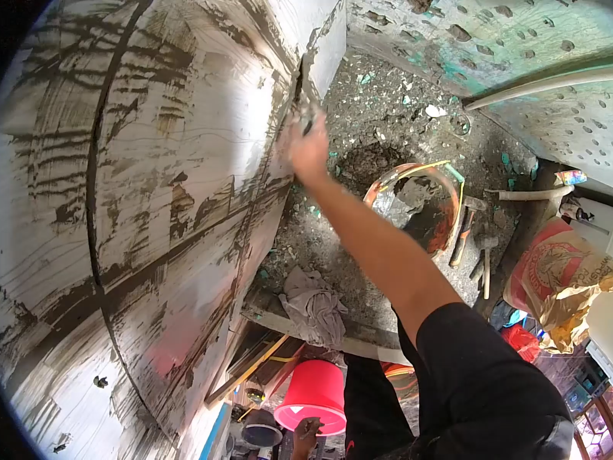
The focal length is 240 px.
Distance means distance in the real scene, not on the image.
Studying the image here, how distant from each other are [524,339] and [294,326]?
1065 millimetres

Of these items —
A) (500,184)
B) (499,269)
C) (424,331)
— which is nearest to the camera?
(424,331)

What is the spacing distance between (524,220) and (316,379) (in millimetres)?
1147

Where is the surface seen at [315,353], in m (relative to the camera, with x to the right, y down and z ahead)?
(0.034, 0.610, 1.060)

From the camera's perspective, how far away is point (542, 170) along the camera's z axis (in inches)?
22.24

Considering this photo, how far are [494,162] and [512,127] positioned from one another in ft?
0.531

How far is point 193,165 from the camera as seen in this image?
20.7 centimetres

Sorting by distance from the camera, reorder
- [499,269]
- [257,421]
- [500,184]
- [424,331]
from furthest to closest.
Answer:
1. [257,421]
2. [499,269]
3. [500,184]
4. [424,331]

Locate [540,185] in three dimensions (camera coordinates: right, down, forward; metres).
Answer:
(0.901, -0.182, 0.565)

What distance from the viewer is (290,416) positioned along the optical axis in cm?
84.8

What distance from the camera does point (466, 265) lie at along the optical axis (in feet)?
2.525

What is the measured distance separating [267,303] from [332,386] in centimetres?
53.2

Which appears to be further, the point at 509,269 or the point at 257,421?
the point at 257,421

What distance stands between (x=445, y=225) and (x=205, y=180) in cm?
62.9

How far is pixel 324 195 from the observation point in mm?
345

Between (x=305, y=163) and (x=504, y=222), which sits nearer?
(x=305, y=163)

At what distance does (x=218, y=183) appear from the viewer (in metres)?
0.279

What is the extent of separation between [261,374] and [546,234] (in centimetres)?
125.0

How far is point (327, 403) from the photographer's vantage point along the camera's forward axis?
811 millimetres

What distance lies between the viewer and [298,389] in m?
0.919

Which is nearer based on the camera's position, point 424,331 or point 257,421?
point 424,331

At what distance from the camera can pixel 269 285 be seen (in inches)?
35.84

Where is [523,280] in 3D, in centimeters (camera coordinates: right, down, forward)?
(67.5, 16.0, 49.2)
